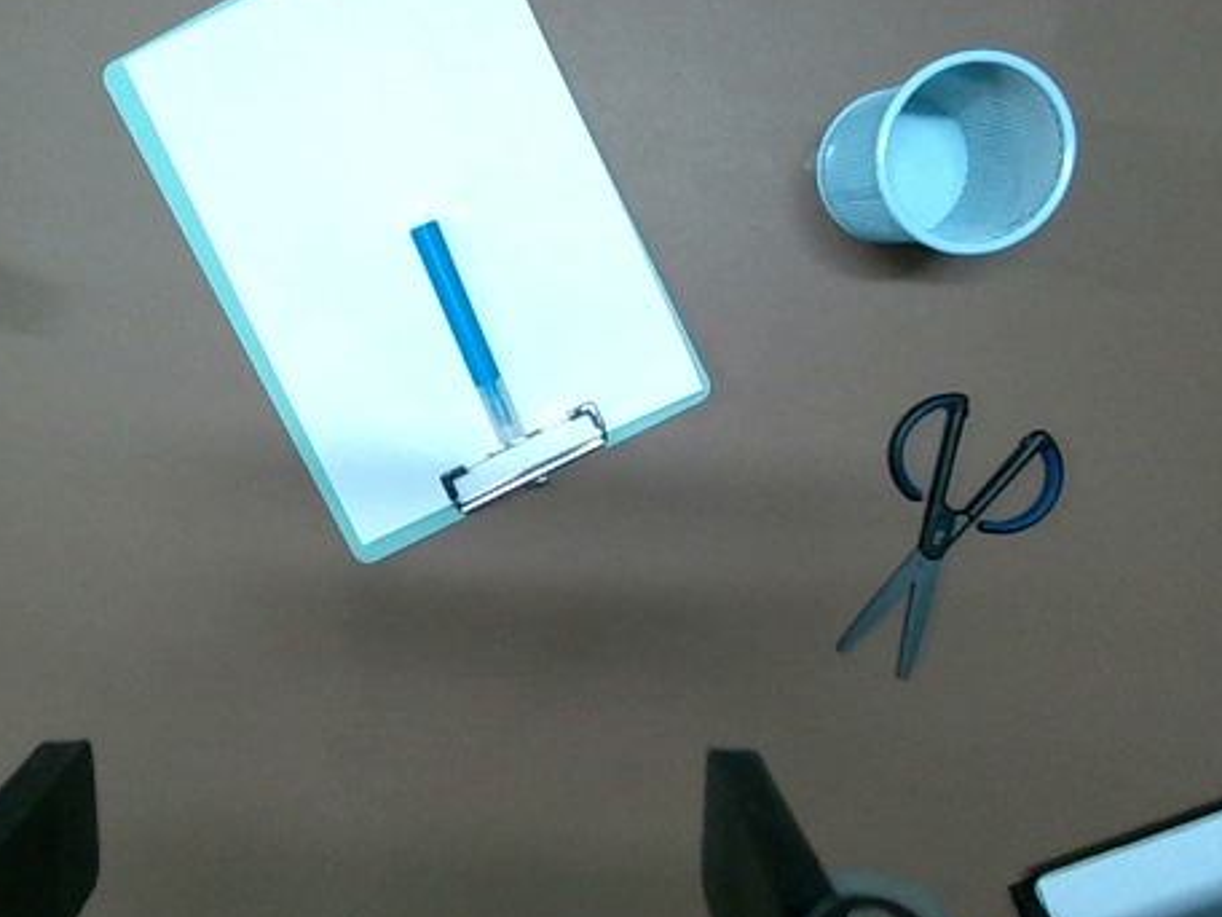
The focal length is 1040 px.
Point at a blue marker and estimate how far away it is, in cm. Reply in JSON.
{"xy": [432, 248], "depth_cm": 55.6}
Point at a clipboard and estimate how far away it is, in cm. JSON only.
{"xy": [373, 92], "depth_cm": 55.8}
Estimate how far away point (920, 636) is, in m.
0.584
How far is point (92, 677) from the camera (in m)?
0.604
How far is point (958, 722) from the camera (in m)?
0.591
